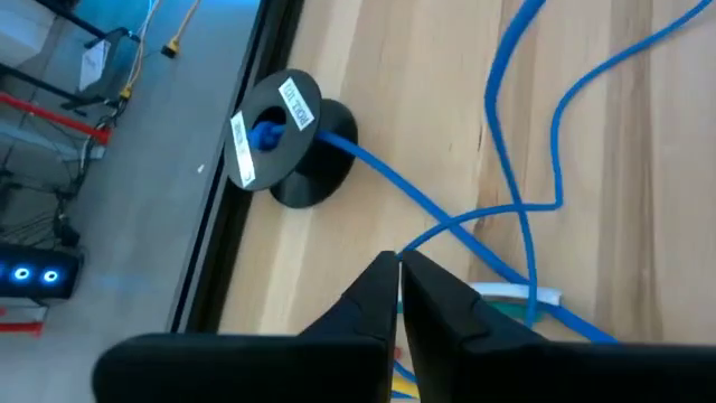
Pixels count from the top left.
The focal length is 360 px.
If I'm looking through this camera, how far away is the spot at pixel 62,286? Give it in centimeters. 176.0 centimeters, roughly.
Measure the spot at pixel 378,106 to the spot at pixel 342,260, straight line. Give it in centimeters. Best guess: 8.4 centimeters.
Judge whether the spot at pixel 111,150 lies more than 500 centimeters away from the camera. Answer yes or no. no
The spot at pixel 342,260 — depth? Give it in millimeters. Roughly 178 millimeters from the viewpoint.
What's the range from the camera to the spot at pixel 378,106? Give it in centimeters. 19.5 centimeters from the camera.
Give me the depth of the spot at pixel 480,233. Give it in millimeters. I'd estimate 147 millimeters.
